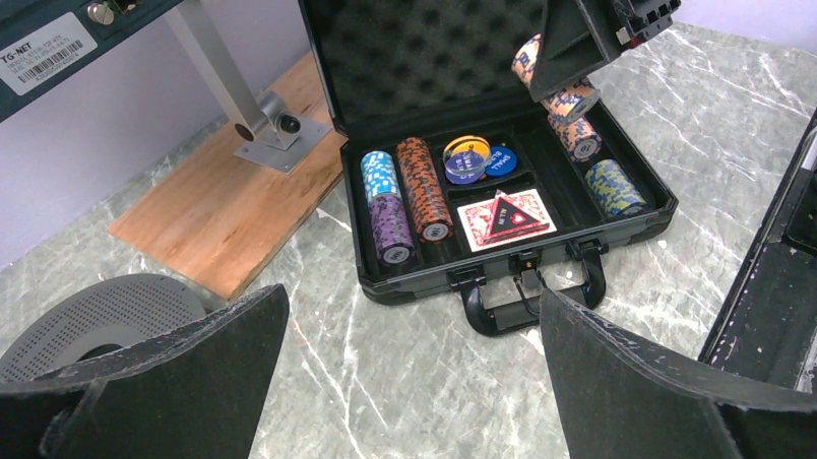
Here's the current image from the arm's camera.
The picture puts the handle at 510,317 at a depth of 16.1 inches.
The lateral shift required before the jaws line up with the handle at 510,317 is 3.2 inches to the right.
